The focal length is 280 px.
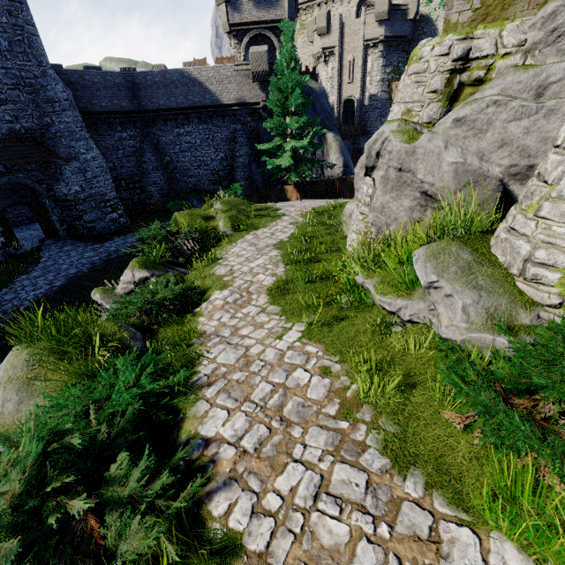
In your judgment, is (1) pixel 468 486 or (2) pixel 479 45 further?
(2) pixel 479 45

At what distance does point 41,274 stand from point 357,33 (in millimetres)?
39295

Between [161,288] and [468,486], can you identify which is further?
[161,288]

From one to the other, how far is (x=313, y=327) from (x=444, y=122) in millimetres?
4780

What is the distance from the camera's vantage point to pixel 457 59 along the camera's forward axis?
18.8 feet

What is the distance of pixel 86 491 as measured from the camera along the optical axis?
283 cm

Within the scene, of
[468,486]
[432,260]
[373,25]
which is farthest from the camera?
[373,25]

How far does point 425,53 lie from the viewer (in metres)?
5.97

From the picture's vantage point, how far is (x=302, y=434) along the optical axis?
11.4 ft

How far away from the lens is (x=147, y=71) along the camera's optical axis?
867 inches

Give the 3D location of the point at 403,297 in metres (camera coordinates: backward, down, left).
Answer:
(-4.56, 0.25, -1.96)

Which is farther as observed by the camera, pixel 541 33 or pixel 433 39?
pixel 433 39

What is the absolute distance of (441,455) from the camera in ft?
9.91

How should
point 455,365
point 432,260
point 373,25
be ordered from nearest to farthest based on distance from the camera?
point 455,365
point 432,260
point 373,25

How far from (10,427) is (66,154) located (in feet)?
66.9

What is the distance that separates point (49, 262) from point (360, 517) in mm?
20186

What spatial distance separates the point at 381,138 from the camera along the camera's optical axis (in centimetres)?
582

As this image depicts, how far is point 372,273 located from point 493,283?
1.99 metres

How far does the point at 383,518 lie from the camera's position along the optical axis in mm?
2510

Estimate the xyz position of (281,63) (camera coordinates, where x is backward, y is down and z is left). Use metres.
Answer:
(-17.30, -13.43, 0.08)

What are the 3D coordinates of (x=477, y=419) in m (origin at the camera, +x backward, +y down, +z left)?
(-2.89, 1.41, -1.99)

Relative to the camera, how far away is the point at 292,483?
2.88 m

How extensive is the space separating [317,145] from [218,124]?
9938 millimetres
